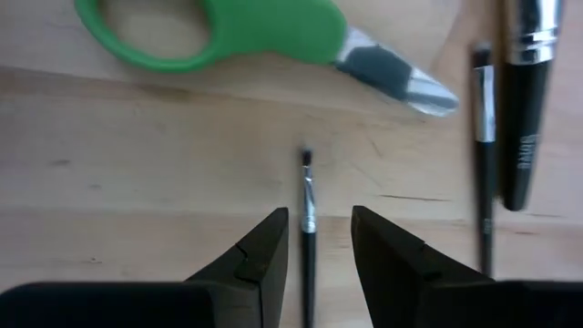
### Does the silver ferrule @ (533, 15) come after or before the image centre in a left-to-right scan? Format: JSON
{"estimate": "after"}

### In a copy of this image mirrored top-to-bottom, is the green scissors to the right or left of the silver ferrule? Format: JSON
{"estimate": "left"}

